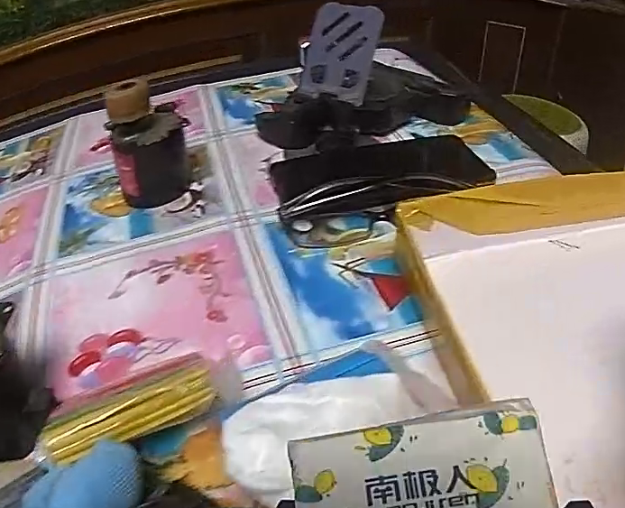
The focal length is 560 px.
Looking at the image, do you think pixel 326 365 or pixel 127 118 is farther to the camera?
pixel 127 118

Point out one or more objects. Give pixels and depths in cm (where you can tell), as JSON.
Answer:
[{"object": "dark jar", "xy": [150, 157], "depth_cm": 39.3}, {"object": "yellow-rimmed white tray", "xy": [582, 337], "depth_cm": 27.2}, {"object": "blue plush", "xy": [81, 486], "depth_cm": 18.8}, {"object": "white cloth", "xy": [311, 423]}, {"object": "patterned tablecloth", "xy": [150, 293], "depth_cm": 33.4}, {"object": "yellow pack", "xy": [128, 411], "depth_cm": 22.4}]

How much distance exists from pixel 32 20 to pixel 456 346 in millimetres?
1306

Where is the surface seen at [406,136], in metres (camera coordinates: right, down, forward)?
(0.080, -0.107, 0.489)

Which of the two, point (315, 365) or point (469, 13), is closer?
point (315, 365)

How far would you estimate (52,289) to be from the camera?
0.348m

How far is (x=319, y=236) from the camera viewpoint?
0.368 meters

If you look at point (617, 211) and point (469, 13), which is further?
point (469, 13)

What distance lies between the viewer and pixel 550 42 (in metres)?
1.298

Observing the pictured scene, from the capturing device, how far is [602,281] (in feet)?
1.003

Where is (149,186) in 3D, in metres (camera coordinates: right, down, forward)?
(-0.124, -0.054, 0.406)

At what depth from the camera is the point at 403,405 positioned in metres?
0.211

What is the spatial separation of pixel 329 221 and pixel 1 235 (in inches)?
10.81

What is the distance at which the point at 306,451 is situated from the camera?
0.361ft

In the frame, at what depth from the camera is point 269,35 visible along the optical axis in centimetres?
125.0

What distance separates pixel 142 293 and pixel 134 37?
101.4 centimetres

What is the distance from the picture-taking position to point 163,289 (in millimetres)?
337

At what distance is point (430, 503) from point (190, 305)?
24.8 cm
